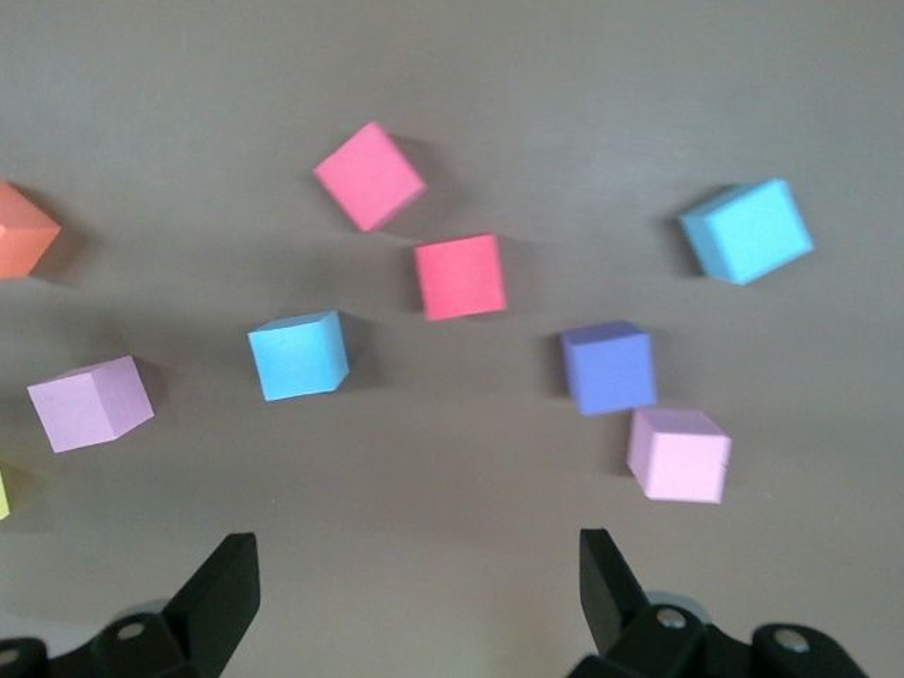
Question: Suppose a straight sweep across the picture passes the red block @ 459,271 and then the purple block @ 92,403. Does it end on the right or left side?
Answer: Left.

Question: Suppose the purple block @ 92,403 gets bumped leftward in the photo. Does that move it toward the centre?
Answer: No.

Question: Shove the blue block @ 749,232 away from the reddish-pink block @ 369,177: does it go right or left in this picture?
Answer: Right.

Question: Suppose the picture is rotated 180 degrees. Which side of the gripper would the reddish-pink block @ 369,177 then be on, right or left?
Answer: Right.

